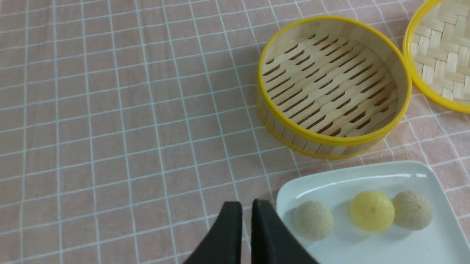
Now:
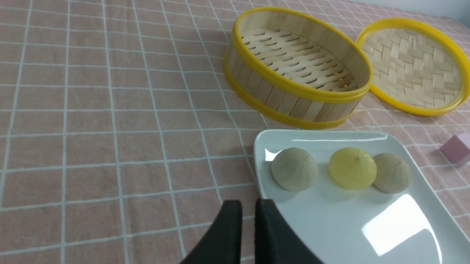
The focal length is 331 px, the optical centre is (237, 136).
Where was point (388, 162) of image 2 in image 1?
[408, 207]
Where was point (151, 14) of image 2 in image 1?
[186, 44]
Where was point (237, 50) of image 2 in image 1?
[261, 97]
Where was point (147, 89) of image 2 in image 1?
[188, 142]
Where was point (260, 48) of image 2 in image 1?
[290, 71]
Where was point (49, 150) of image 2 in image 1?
[123, 221]
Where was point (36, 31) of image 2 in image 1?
[94, 97]
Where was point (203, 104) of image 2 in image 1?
[236, 149]
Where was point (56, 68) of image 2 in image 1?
[116, 137]
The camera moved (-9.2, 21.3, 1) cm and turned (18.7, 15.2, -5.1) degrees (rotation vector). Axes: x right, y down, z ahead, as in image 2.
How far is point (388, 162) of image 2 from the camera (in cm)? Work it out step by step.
In image 1: (408, 207)
Lens distortion: small
Corrected for the turn = (408, 207) rotated by (-18.7, -15.2, 5.1) degrees = (311, 332)
Shift in y = 332 - 162 = 170 px
Pixels from centre = 332 - 136 = 196 px
Depth = (focal length · move down - pixels from centre · move ahead) / shift = (331 · 21.3 - 196 · 1) / 170 = (7050.3 - 196) / 170 = 6854.3 / 170 = 40.3 cm
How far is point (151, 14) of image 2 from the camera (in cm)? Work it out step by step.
In image 1: (186, 44)
Lens distortion: small
Corrected for the turn = (186, 44) rotated by (-18.7, -15.2, 5.1) degrees = (97, 144)
Shift in y = 144 - 14 = 130 px
Pixels from centre = 144 - 136 = 8 px
Depth = (focal length · move down - pixels from centre · move ahead) / shift = (331 · 21.3 - 8 · 1) / 130 = (7050.3 - 8) / 130 = 7042.3 / 130 = 54.2 cm
